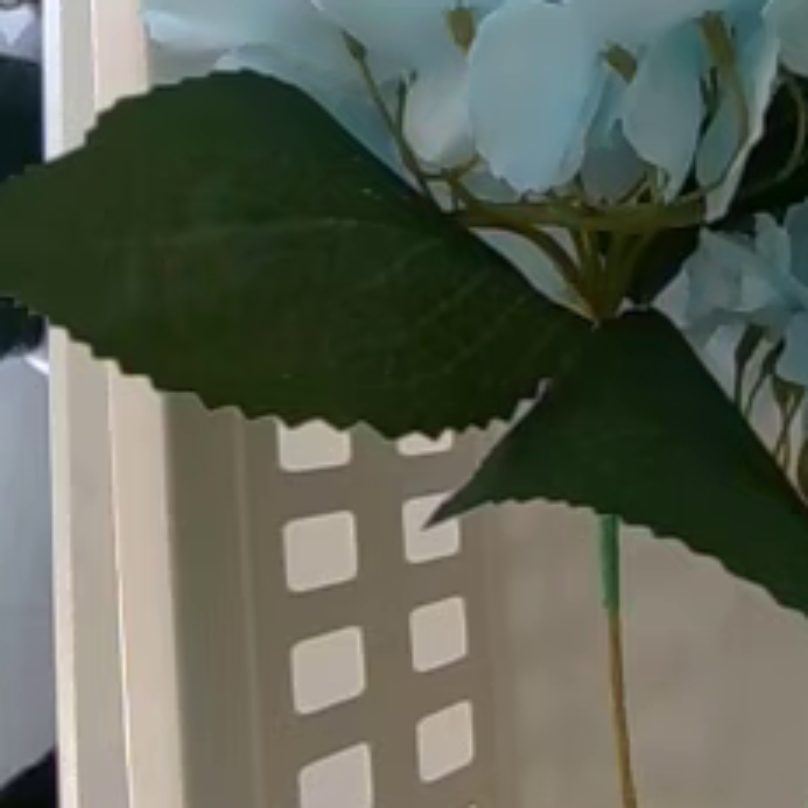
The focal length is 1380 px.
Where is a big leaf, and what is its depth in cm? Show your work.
Position in the image: (229, 243)
Edge pixels: (86, 145), (470, 426)
Size in pixels = √((470 − 86)² + (426 − 145)²) = 476 px
True size ≈ 8.0 cm
Depth = focal length × true size / size in pixels = 1380 × 8.0 / 476 = 23.2 cm
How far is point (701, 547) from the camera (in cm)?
19.1
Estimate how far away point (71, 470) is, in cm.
42.2
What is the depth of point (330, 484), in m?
0.30
